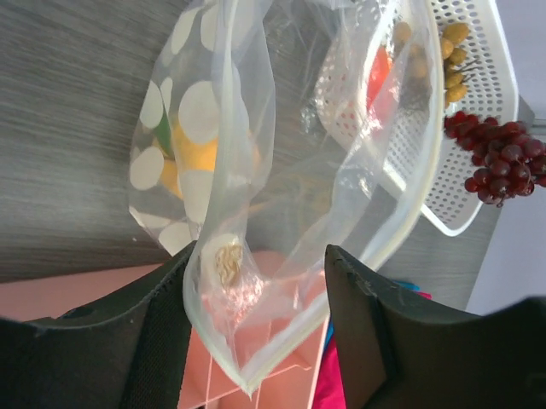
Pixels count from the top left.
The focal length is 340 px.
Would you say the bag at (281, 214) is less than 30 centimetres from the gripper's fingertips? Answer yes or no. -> Yes
